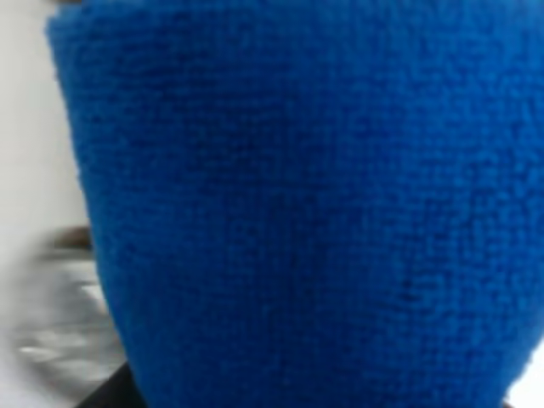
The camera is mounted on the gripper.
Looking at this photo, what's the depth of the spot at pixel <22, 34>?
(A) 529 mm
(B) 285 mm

B

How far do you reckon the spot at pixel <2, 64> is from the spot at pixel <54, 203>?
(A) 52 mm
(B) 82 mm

B

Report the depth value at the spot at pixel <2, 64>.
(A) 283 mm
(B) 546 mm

A

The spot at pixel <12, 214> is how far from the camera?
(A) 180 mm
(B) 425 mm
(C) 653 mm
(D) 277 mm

D

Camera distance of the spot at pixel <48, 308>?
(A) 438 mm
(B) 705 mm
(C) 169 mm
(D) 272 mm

D

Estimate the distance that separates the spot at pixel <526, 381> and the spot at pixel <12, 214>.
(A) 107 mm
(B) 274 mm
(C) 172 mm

B

